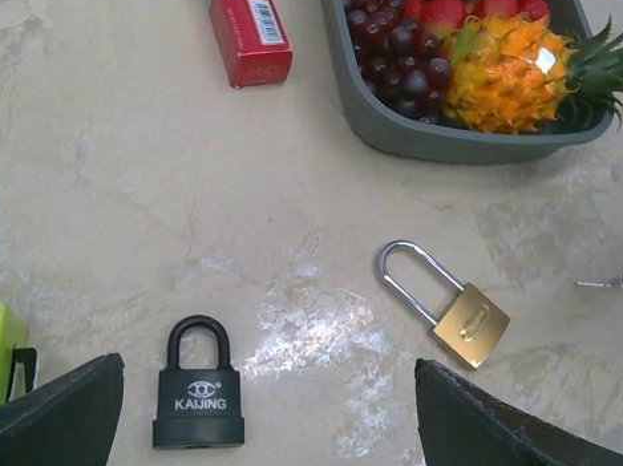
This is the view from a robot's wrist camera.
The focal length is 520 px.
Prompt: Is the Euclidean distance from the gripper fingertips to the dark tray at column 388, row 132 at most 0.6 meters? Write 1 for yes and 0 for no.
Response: 1

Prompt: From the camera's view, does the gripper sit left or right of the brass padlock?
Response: left

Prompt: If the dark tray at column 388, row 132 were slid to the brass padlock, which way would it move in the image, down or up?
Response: down

